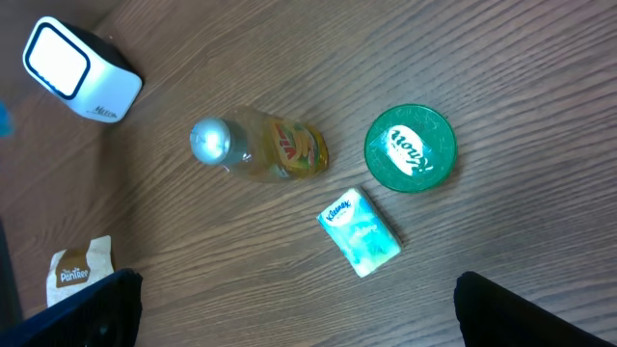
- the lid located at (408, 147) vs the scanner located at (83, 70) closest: The lid.
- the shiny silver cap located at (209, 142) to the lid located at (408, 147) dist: 13.6 cm.
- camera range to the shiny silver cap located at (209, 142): 19.7 cm.
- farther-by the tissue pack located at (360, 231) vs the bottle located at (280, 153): 5.3 cm.
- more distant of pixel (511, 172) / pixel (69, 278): Pixel (69, 278).
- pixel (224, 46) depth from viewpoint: 39.2 cm.
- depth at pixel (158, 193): 44.2 cm.
